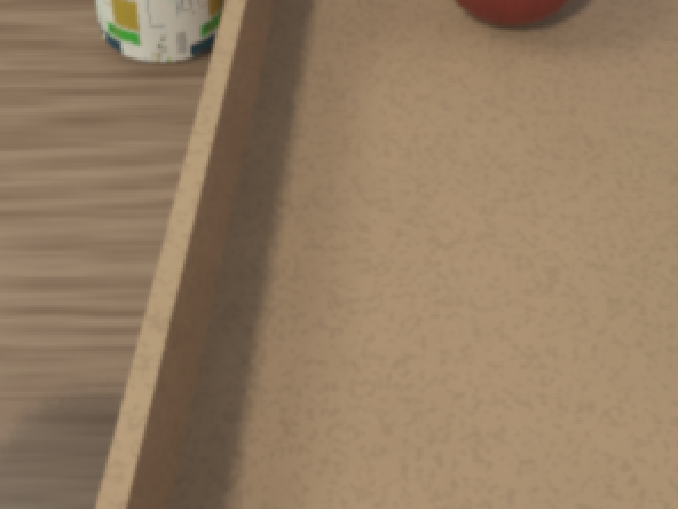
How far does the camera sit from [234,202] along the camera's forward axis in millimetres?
477

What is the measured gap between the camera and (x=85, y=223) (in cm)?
47.0

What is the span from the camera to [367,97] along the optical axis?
1.728ft

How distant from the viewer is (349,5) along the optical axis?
1.884 feet

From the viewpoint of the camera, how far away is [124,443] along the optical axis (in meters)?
0.31

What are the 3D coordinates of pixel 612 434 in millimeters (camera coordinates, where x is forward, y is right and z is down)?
(409, 101, 66)

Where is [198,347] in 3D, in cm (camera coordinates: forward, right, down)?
(41.0, -5.3, 3.5)

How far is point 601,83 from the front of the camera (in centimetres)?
54.0

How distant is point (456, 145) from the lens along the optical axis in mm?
507

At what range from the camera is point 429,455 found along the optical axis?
399mm

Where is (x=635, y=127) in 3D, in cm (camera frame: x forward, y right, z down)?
(52.0, 14.0, -6.0)

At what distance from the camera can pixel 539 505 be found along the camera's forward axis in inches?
15.28

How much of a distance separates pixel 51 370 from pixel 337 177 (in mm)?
154
